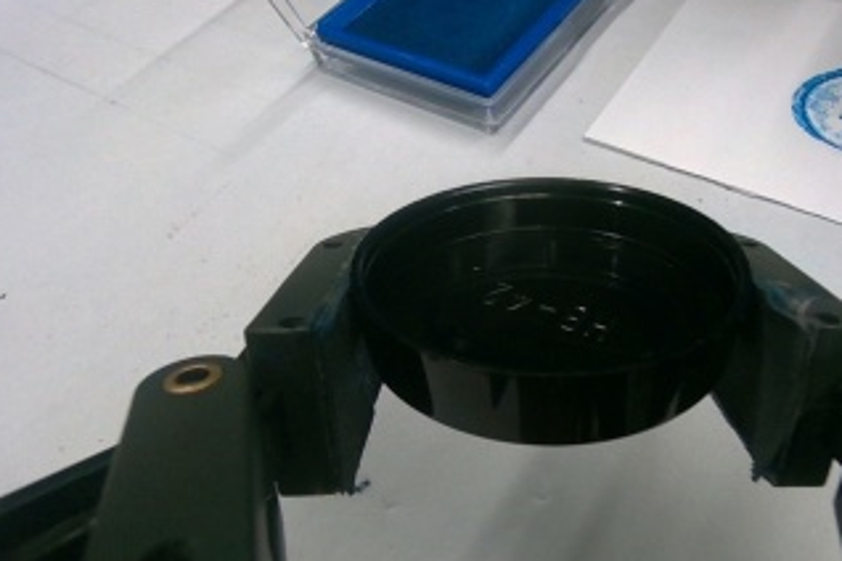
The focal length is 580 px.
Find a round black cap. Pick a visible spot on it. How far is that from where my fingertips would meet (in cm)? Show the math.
Where the fingertips would meet: pixel (531, 284), depth ≈ 10.8 cm
Round black cap: pixel (549, 308), depth ≈ 9.0 cm
Ahead = object depth − fingertip depth = 9.0 − 10.8 = -1.8 cm
Right of the fingertips ≈ 0.2 cm
Down from the fingertips ≈ 0.4 cm
Total distance = √(ahead² + right² + down²) = √((-1.8)² + 0.2² + 0.4²) = 1.9 cm
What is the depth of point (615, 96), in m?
0.20
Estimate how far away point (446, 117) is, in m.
0.21
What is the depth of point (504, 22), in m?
0.21
